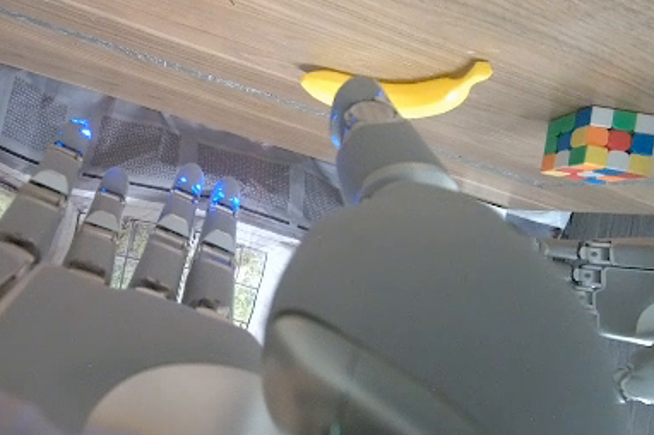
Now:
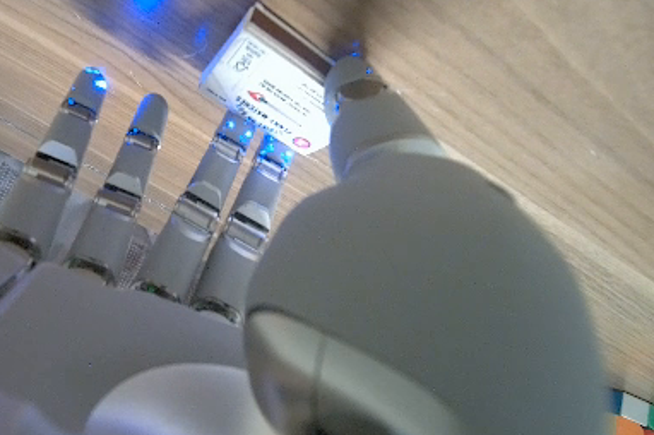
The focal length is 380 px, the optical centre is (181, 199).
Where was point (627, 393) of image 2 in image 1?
[596, 105]
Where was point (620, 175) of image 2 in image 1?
out of view
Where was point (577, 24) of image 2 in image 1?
out of view
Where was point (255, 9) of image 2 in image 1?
out of view
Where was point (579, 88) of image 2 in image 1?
out of view
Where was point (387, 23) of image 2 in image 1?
out of view
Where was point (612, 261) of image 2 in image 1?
out of view
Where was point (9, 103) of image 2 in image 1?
out of view
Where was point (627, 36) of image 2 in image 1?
out of view
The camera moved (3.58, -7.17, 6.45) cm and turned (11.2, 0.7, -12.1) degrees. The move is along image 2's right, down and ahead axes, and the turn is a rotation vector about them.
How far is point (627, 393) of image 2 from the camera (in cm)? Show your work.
In image 1: (596, 105)
Lens distortion: small, but non-square pixels can throw off triangulation
Estimated depth ≈ 31.1 cm
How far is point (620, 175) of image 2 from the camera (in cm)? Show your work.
In image 1: out of view, so can't triangulate
Estimated depth ≈ 12.3 cm
